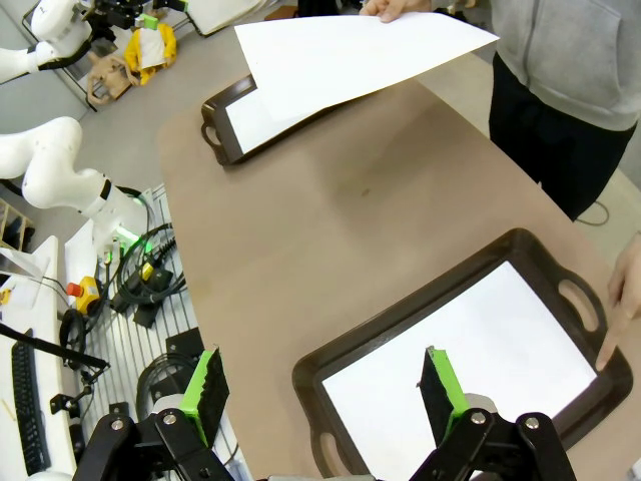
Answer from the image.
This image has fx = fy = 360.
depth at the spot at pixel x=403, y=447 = 402 millimetres
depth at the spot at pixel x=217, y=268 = 624 millimetres
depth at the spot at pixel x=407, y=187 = 580 millimetres
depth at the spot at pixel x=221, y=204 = 694 millimetres
